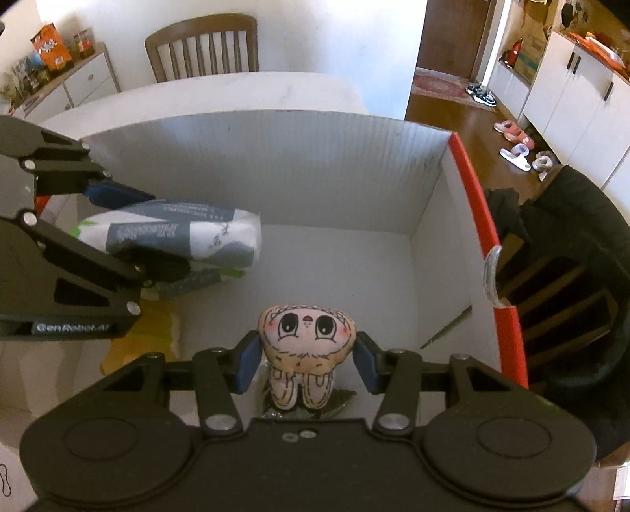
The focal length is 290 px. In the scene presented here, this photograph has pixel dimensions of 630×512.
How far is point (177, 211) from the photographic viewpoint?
0.142 meters

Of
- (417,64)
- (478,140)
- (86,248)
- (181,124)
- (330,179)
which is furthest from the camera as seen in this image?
(417,64)

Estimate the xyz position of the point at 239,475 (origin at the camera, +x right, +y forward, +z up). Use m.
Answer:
(-0.012, 0.041, -0.036)

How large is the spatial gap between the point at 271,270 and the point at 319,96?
0.293 meters

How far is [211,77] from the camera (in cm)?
42.1

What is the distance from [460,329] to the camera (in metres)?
0.130

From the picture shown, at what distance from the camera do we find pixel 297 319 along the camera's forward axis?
13.6cm

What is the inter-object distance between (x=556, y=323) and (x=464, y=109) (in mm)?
2135

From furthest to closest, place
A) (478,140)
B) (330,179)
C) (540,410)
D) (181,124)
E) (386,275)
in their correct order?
1. (478,140)
2. (386,275)
3. (330,179)
4. (181,124)
5. (540,410)

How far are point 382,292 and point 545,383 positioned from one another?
0.383m

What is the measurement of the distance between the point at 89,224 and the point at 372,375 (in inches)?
6.09

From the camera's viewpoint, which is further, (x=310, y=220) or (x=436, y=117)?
(x=436, y=117)

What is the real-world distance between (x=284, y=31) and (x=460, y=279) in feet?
3.669

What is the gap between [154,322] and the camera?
0.528 feet

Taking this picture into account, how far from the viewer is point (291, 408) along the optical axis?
132 millimetres

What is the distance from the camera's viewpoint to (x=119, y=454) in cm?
3.9

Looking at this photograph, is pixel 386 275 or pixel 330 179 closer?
pixel 330 179

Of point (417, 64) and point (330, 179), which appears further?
point (417, 64)

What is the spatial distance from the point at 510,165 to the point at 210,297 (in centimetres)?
199.2

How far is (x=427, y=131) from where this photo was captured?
0.152 m

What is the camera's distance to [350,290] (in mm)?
215

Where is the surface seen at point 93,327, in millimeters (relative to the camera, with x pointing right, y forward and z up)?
(-82, 87, -22)

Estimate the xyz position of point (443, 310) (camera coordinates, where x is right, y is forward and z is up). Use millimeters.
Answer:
(78, 157, -24)
